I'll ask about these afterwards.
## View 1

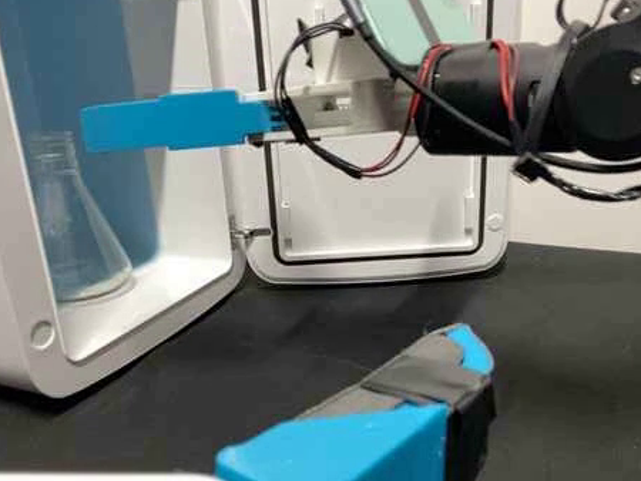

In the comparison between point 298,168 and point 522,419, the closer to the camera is point 522,419.
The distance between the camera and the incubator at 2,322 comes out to 423 mm.
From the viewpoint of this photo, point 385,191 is 649 mm away.
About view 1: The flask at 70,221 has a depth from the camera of 579 mm.
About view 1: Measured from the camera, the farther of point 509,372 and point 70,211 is point 70,211.
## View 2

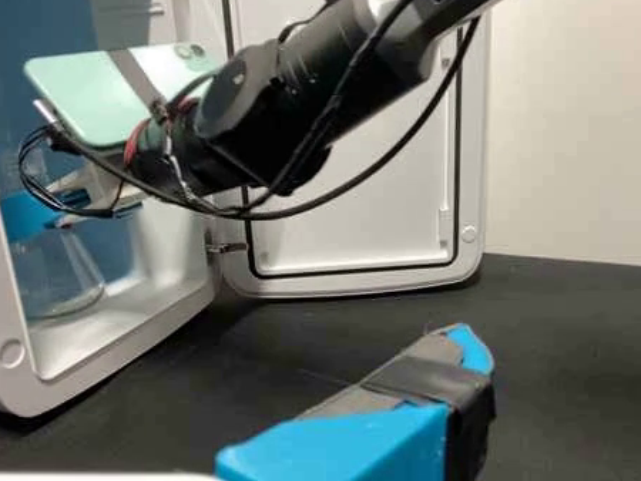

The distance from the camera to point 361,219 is 658 mm.
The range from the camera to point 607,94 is 699 mm.
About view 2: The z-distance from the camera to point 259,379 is 498 mm.
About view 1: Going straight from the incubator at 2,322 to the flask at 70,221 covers 170 mm.
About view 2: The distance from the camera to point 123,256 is 656 mm.
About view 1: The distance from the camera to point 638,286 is 608 mm.
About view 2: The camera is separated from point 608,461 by 367 mm.
